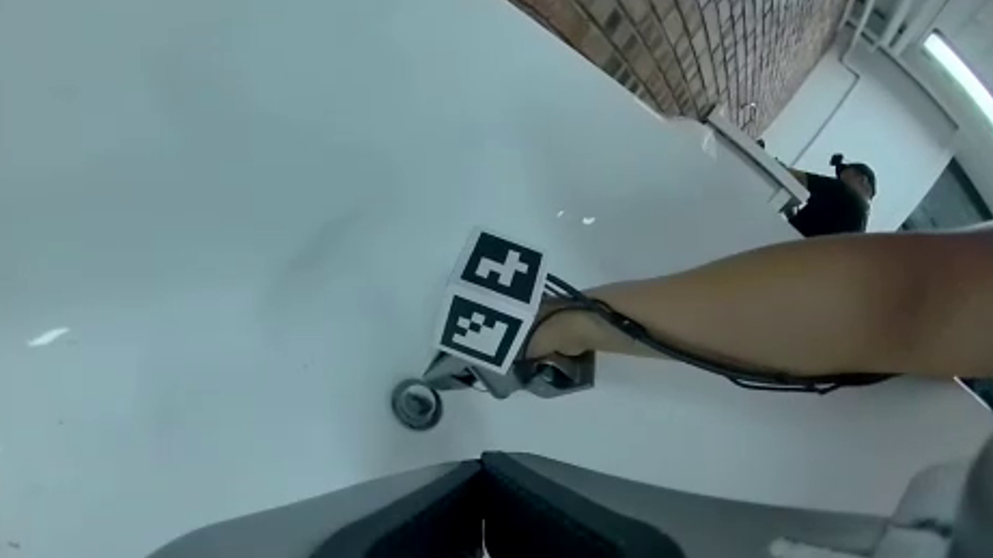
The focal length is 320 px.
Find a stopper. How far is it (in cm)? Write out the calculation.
Pixel: (414, 406)
Edge pixels: (397, 386), (436, 424)
Apparent size = sqrt((436 - 397)^2 + (424 - 386)^2) = 54 px
Real size: about 6.4 cm
Distance = focal length * real size / apparent size = 320 * 6.4 / 54 = 37.9 cm
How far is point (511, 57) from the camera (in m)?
0.342
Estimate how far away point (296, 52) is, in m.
0.225
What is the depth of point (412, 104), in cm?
32.5
